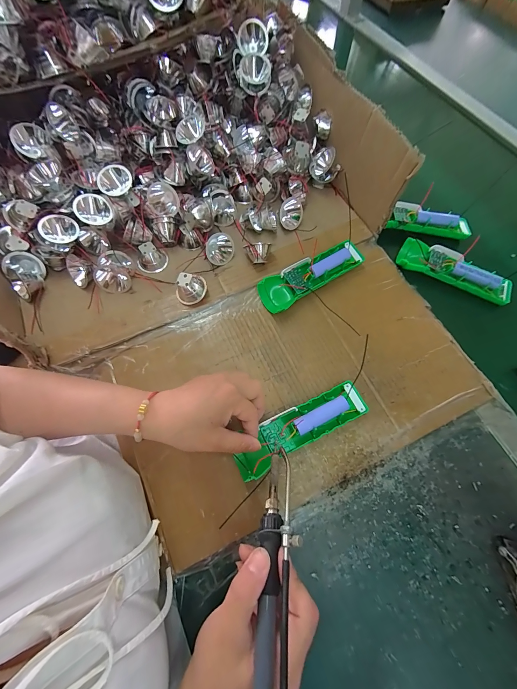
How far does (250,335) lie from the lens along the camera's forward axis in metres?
0.373

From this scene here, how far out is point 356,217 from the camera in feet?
1.408

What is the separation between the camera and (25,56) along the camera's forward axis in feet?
0.926

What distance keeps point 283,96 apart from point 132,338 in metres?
0.402

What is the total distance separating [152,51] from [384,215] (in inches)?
13.89

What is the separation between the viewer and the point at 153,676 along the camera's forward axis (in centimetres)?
19.3

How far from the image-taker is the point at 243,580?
0.204 meters

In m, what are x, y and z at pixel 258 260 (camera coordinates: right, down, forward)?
(0.000, -0.116, 0.386)

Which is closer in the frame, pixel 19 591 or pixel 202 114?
pixel 19 591

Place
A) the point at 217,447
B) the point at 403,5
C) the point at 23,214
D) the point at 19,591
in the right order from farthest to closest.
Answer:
the point at 403,5 > the point at 23,214 > the point at 217,447 > the point at 19,591

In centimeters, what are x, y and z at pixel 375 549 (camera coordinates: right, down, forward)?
(12.0, 21.1, 28.8)

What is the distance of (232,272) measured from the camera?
15.76 inches

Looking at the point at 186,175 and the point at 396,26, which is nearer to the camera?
the point at 186,175

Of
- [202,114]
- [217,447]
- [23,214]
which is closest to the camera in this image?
[217,447]

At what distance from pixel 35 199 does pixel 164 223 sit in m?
0.156

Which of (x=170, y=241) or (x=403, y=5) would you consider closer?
(x=170, y=241)

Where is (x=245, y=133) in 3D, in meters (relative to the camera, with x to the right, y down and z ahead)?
(-0.018, -0.297, 0.393)

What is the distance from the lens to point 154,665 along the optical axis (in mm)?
197

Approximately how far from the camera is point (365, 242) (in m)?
0.417

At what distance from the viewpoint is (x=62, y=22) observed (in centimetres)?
28.1

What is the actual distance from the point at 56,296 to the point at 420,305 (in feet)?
1.581

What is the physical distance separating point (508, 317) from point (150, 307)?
2.014 ft

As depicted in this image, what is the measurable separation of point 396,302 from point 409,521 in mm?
261
